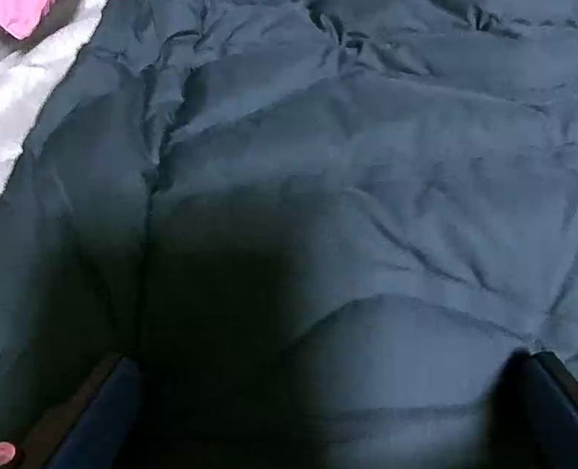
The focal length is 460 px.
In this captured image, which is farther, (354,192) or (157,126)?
(157,126)

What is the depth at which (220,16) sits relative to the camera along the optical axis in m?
0.205

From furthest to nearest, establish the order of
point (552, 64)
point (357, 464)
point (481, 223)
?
point (552, 64)
point (481, 223)
point (357, 464)

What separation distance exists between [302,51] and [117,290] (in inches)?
4.87

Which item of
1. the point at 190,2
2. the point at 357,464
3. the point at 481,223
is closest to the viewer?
the point at 357,464

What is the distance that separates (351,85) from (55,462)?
15.2cm

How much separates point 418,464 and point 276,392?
0.038m

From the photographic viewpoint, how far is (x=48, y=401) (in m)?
0.108

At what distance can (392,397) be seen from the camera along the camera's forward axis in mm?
101

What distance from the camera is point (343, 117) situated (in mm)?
154

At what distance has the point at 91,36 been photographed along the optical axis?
20.7 cm

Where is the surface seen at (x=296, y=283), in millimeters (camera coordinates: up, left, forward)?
(-13, -2, 121)

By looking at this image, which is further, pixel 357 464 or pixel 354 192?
pixel 354 192

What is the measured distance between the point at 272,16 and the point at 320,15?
0.023m

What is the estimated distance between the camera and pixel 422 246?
0.400 ft

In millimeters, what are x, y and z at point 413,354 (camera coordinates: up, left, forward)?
(-30, -30, 106)

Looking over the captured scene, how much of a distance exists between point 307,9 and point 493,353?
18.3 cm

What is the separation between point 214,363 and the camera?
0.113m

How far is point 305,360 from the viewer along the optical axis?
109 millimetres

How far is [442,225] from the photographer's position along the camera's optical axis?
0.124 meters

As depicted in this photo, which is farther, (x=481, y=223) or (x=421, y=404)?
(x=481, y=223)

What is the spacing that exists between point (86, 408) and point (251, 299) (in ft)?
0.172

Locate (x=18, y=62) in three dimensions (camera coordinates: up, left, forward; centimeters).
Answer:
(14.8, 24.0, 32.9)
